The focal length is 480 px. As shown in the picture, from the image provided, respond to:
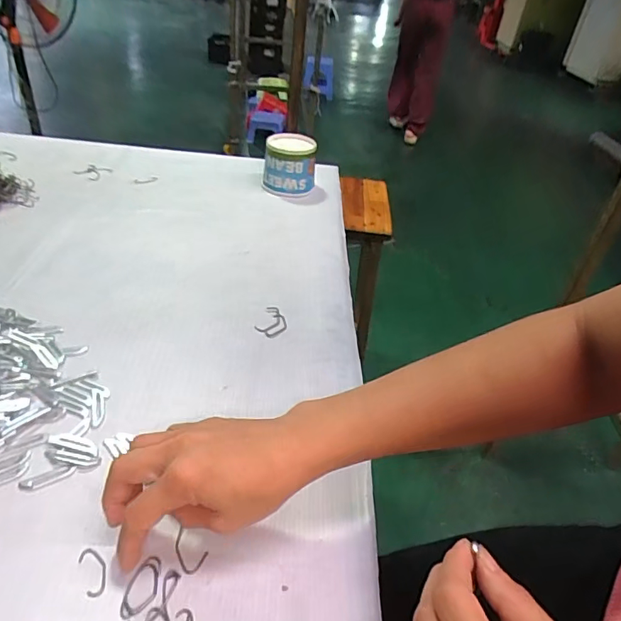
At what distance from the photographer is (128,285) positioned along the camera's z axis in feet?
1.82

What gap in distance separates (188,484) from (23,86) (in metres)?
2.40

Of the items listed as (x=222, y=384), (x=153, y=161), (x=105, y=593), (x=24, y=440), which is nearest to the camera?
(x=105, y=593)

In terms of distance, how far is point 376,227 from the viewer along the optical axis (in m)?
1.07

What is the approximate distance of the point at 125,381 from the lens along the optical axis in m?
0.44

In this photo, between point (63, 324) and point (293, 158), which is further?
point (293, 158)

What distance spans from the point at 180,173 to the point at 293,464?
614mm

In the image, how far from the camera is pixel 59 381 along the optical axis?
43.1 centimetres

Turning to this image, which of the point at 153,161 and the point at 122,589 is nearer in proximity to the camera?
the point at 122,589

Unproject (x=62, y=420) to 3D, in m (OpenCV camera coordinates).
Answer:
(-0.207, 0.092, 0.399)

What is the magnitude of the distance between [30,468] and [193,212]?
1.373 feet

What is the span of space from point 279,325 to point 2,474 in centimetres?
27.5

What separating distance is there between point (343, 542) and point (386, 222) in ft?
2.81

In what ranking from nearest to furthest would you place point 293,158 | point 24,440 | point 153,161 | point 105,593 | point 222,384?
point 105,593 < point 24,440 < point 222,384 < point 293,158 < point 153,161

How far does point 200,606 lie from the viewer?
303 millimetres

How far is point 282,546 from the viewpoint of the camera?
0.34m

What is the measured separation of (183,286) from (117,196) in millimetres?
257

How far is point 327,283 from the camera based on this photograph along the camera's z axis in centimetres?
58.8

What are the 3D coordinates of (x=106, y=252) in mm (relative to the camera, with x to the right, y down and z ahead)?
(-258, -73, 604)

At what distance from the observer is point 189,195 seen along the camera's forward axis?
0.72m

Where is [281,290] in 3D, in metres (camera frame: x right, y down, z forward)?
(-0.034, -0.024, 0.565)

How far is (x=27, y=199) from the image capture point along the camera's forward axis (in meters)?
0.68
